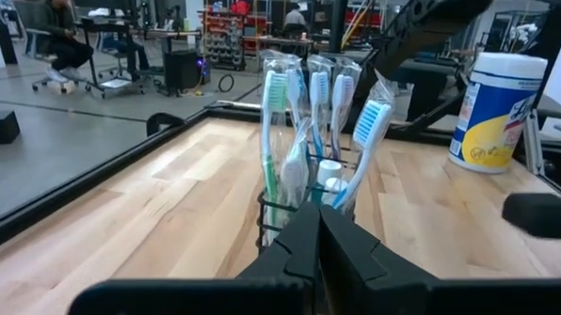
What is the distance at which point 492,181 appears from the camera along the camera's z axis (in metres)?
0.537

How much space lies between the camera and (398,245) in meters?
0.367

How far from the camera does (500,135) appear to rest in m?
0.533

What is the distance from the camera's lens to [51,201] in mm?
377

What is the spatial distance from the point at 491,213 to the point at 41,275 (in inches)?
22.39

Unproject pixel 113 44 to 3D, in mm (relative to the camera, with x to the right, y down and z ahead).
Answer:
(-2087, -1413, 3873)

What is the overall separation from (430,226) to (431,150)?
0.295 m

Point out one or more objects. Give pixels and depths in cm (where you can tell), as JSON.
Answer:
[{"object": "white tub", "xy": [499, 109], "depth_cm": 51.8}, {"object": "caddy", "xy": [277, 206]}]

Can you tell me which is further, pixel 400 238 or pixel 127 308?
pixel 400 238

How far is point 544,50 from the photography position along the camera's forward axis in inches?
22.09

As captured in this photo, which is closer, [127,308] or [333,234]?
[127,308]

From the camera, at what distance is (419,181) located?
1.701 ft

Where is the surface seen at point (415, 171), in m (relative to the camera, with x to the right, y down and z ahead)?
(0.249, 0.026, 0.553)

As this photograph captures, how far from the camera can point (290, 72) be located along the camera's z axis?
23.0 centimetres

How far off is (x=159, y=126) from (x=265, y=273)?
2.153 feet

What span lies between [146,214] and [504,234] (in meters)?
0.476

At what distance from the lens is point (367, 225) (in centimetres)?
40.0

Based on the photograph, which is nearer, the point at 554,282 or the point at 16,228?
the point at 554,282
